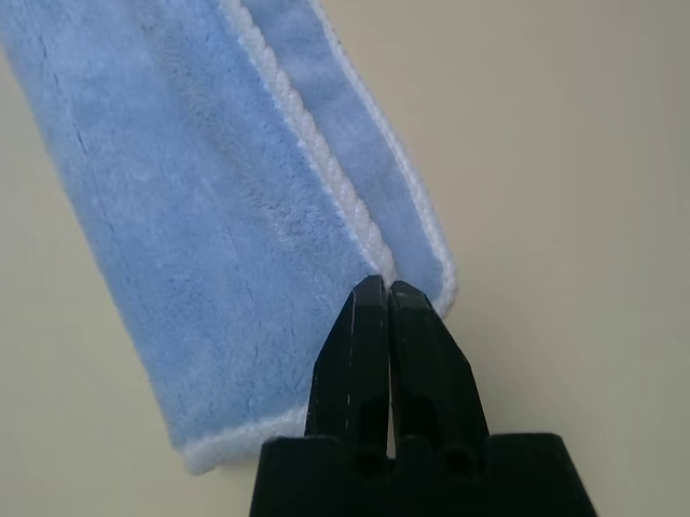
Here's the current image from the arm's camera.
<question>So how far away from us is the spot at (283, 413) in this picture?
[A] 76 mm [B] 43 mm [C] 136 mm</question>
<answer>C</answer>
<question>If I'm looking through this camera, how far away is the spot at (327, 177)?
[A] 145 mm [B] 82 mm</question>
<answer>A</answer>
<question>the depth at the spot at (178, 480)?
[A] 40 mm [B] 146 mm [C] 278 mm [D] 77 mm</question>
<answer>B</answer>
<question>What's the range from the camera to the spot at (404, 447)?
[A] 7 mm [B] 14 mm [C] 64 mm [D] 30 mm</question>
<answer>C</answer>
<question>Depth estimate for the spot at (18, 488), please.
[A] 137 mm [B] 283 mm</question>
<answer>A</answer>
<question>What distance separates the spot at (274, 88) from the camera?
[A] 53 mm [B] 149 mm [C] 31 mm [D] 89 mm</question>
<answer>B</answer>
